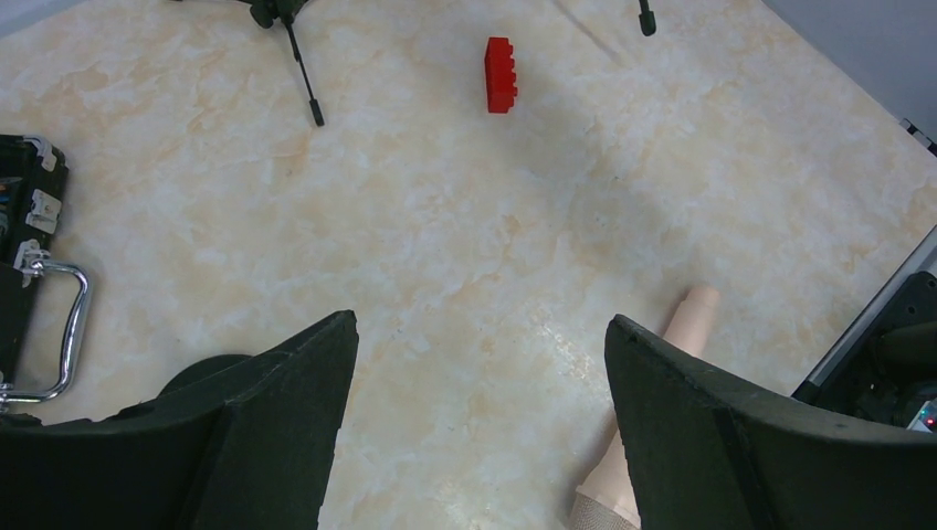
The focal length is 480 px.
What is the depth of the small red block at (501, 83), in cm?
44.9
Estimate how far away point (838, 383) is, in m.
0.417
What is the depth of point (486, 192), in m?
0.443
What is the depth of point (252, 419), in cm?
8.2
